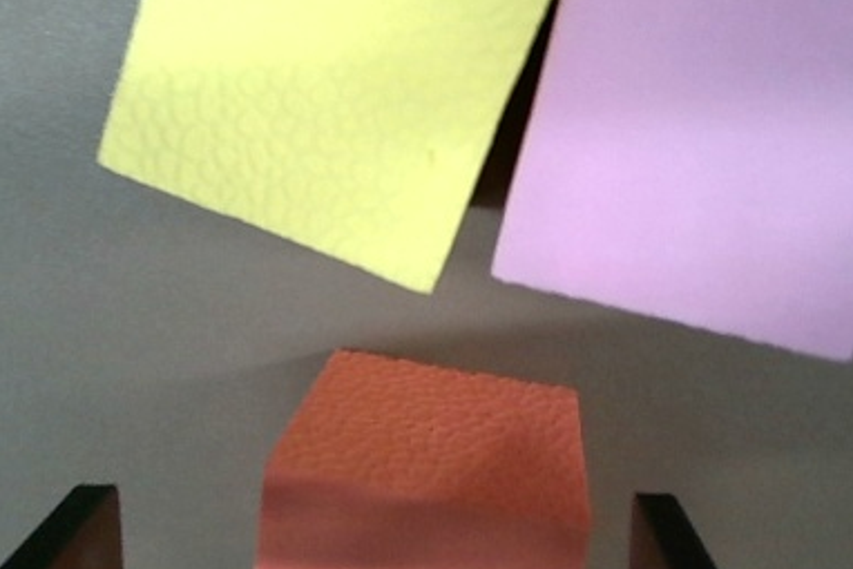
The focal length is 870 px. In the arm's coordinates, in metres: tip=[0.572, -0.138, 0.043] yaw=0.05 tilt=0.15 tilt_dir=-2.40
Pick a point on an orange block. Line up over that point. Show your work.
Orange block: at (427, 489)
Going straight down, the gripper lands at: (377, 537)
Offset right in the picture ~ 0.011 m
Offset up in the picture ~ 0.013 m
Picture right, in the arm's axes = (cos(yaw), sin(yaw)) = (cos(0.05), sin(0.05)) = (0.999, 0.050)
Picture up, in the arm's axes = (-sin(yaw), cos(yaw)) = (-0.050, 0.999)
Move = offset right * picture right + offset up * picture up = 0.011 * (0.999, 0.050) + 0.013 * (-0.050, 0.999) = (0.010, 0.014) m
Goal = tip + move = (0.572, -0.138) + (0.010, 0.014) = (0.582, -0.124) m
Distance to move = sqrt(0.010**2 + 0.014**2) = 0.017 m
Lined up before the move (within 0.02 m)? 0.017 < 0.02, so yes
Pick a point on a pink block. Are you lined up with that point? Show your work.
Pink block: at (749, 83)
Going straight down, the gripper lands at: (377, 537)
Offset right in the picture ~ 0.062 m
Offset up in the picture ~ 0.085 m
Picture right, in the arm's axes = (cos(yaw), sin(yaw)) = (cos(0.05), sin(0.05)) = (0.999, 0.050)
Picture up, in the arm's axes = (-sin(yaw), cos(yaw)) = (-0.050, 0.999)
Move = offset right * picture right + offset up * picture up = 0.062 * (0.999, 0.050) + 0.085 * (-0.050, 0.999) = (0.058, 0.088) m
Goal = tip + move = (0.572, -0.138) + (0.058, 0.088) = (0.630, -0.050) m
Distance to move = sqrt(0.058**2 + 0.088**2) = 0.105 m
Lined up (within 0.02 m)? 0.105 >= 0.02, so no
